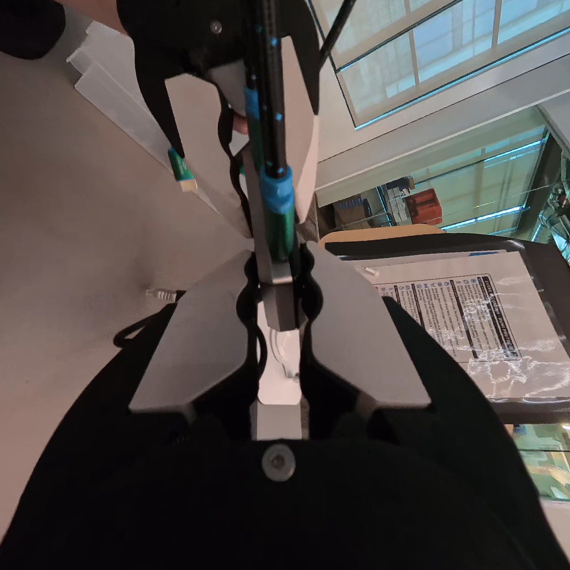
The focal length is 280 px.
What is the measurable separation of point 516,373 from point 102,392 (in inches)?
18.63

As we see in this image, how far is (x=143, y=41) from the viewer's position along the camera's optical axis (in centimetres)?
13.6

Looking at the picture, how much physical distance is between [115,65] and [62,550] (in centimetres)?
36.7

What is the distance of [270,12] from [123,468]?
0.099 meters

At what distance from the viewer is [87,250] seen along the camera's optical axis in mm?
276

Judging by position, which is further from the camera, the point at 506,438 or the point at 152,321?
the point at 152,321

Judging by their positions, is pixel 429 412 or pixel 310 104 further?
pixel 310 104

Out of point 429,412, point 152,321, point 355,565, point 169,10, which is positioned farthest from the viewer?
point 169,10

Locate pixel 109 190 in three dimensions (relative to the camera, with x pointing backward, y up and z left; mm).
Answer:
(-307, 108, 198)

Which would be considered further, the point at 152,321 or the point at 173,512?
the point at 152,321

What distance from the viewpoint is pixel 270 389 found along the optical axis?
19.87 inches

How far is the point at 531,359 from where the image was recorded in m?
0.380

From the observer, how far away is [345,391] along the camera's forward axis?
6.8 cm

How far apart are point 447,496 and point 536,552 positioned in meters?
0.014

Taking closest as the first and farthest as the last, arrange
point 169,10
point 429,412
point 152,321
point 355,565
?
point 355,565, point 429,412, point 152,321, point 169,10

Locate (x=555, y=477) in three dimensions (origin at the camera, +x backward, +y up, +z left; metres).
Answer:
(-2.979, -1.913, -2.716)

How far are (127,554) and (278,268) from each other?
78mm

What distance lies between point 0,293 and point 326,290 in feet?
0.849

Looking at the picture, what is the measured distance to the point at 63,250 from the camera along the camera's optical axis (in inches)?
10.12

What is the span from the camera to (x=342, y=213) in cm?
389.5

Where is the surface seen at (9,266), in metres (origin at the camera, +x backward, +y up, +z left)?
(-0.221, 0.016, 0.219)

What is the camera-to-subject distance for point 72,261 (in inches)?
10.33

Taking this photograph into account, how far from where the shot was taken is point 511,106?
8.552ft
